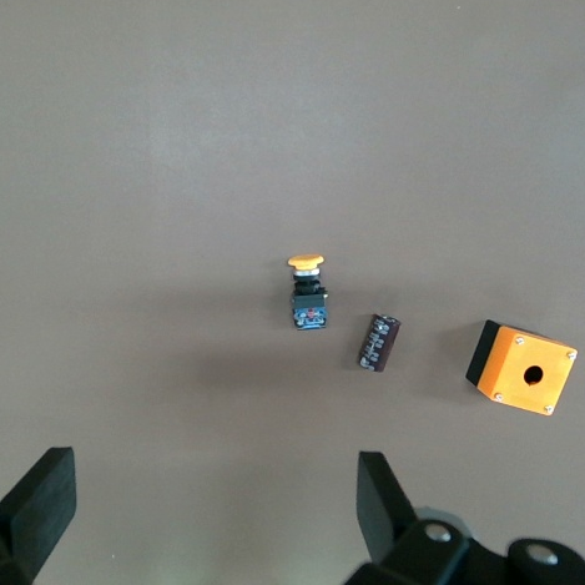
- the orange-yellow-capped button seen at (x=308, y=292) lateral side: right
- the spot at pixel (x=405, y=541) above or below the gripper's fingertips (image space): below
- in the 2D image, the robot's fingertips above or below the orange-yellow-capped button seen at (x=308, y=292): below
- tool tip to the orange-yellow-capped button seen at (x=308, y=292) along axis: 367 mm
